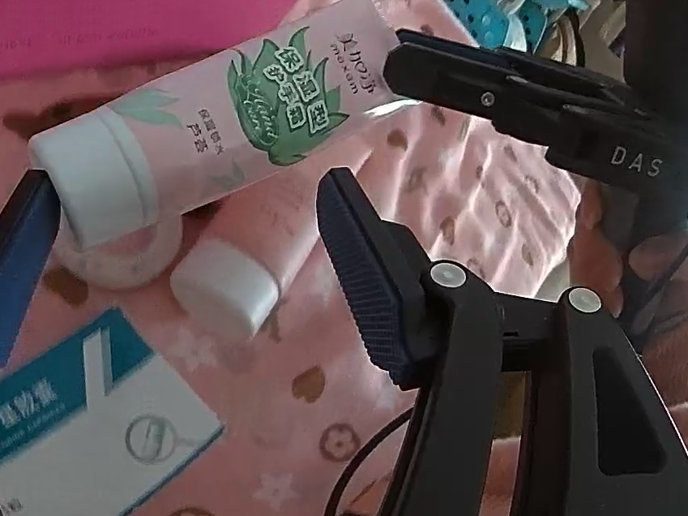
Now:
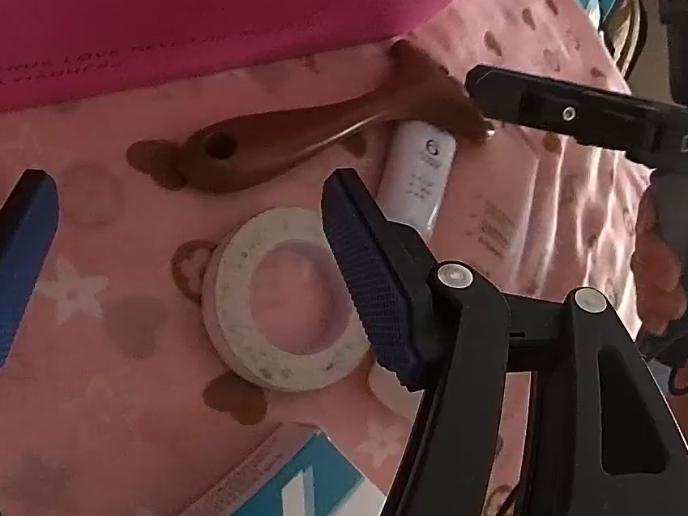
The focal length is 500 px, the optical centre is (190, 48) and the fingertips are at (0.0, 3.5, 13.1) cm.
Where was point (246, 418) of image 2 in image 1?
[71, 302]
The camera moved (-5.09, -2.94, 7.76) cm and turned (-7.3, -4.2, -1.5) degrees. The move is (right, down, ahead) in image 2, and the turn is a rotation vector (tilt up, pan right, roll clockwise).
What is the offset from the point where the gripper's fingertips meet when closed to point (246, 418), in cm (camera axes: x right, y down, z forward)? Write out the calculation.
Match in image 1: (71, 302)
Lens distortion: too large to triangulate
Depth ≈ 11.4 cm
Right of the camera ≈ 1.6 cm
Down from the camera ≈ 10.6 cm
From the fingertips = (right, down, depth) − fingertips = (1.6, 10.6, 11.4) − (0.0, 3.5, 13.1) = (1.6, 7.1, -1.7) cm
Between the fingers? no
